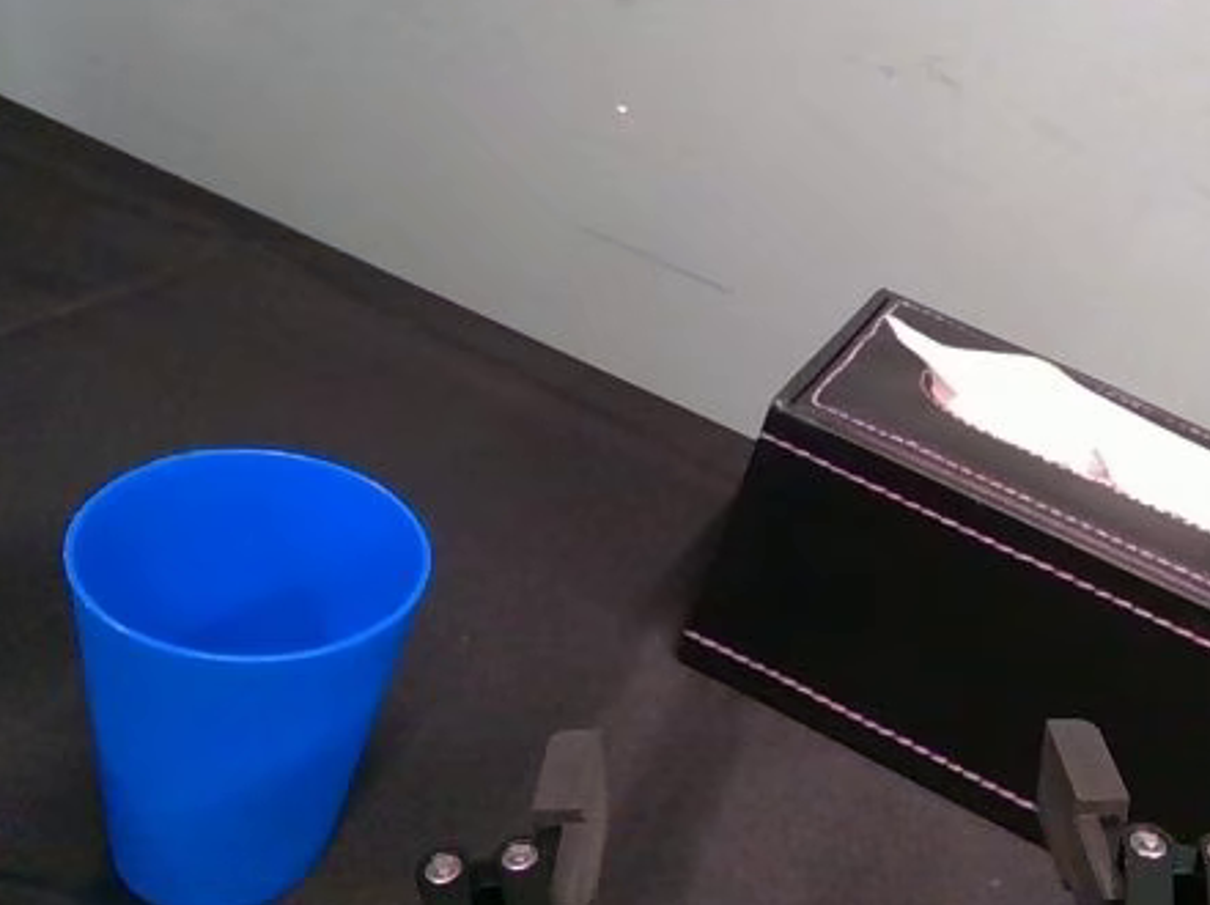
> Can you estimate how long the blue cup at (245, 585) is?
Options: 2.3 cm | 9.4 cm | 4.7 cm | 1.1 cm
9.4 cm
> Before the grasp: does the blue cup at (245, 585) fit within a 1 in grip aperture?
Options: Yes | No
No
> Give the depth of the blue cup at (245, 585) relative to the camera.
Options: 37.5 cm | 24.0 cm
24.0 cm
